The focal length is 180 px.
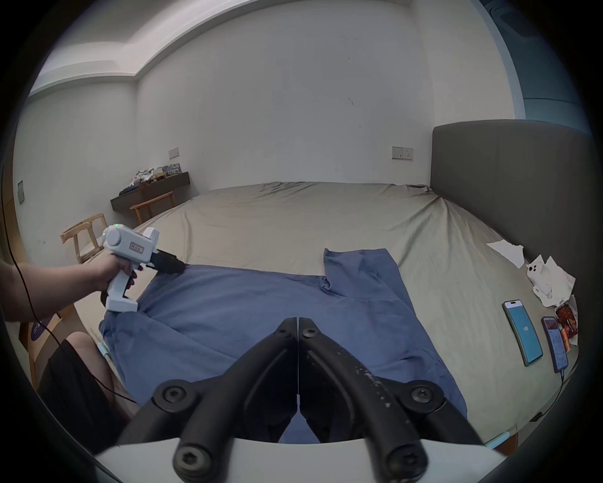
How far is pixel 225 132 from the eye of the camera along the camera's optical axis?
1293 millimetres

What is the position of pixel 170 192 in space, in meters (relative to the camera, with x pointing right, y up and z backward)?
(-1.176, 0.445, -1.278)

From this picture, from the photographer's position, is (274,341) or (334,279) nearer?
(274,341)

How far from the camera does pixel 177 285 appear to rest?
353mm

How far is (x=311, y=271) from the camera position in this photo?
1.290 ft

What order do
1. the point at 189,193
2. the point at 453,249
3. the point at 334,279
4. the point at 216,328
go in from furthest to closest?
the point at 189,193 → the point at 453,249 → the point at 334,279 → the point at 216,328

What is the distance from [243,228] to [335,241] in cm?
34.4

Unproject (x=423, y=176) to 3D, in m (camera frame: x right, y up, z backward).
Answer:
(0.973, 0.525, -1.147)

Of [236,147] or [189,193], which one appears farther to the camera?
[189,193]

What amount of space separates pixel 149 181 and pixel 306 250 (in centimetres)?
180.8

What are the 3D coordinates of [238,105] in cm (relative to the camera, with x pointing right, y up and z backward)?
(-53.4, 115.0, -116.1)

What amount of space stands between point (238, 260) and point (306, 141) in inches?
45.42

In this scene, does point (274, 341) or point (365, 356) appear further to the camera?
point (365, 356)

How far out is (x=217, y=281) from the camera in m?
0.37

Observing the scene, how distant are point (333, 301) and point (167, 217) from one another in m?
1.16

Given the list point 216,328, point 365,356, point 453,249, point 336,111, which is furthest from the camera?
point 336,111

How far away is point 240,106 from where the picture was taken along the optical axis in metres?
1.16

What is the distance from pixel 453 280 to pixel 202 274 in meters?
0.60

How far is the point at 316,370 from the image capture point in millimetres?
66

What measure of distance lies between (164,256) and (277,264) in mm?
295

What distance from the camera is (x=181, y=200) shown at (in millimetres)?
1650

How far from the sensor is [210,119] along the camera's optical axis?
124.5cm

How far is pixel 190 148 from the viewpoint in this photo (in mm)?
1419
